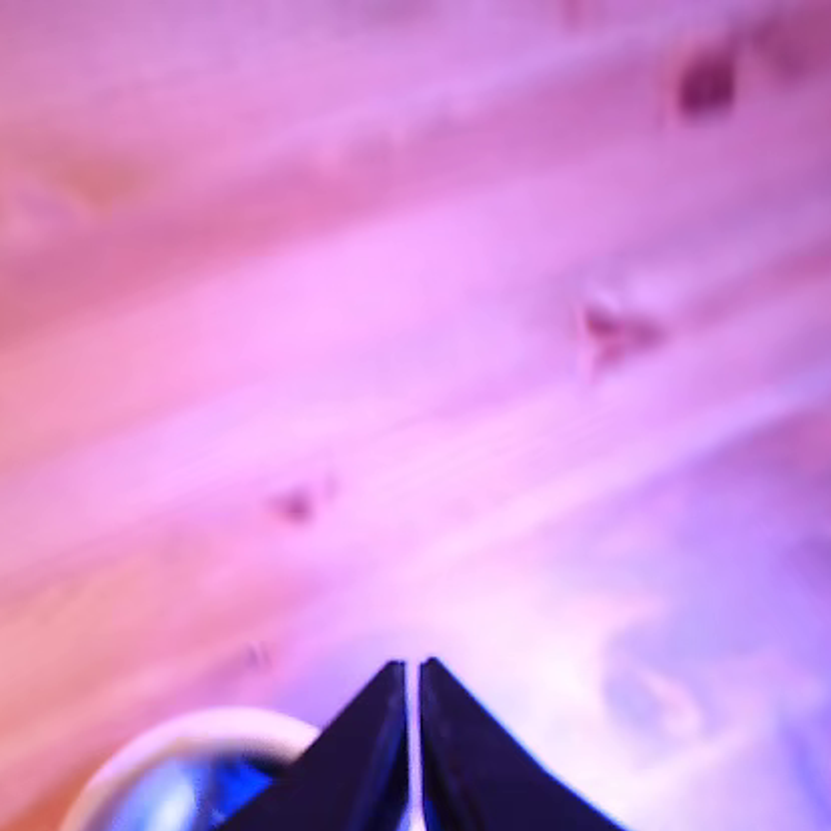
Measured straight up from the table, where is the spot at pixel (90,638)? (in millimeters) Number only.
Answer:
0
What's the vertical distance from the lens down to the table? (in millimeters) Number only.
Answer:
310
